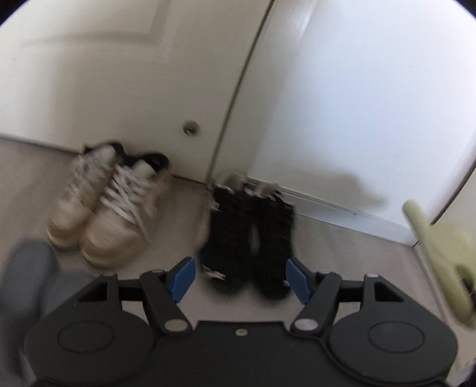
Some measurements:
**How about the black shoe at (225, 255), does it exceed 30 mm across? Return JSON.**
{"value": true}

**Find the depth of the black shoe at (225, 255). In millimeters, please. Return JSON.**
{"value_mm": 338}

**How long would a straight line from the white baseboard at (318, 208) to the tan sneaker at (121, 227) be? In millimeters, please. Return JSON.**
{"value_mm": 449}

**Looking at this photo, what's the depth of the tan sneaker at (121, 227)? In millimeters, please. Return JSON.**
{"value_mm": 302}

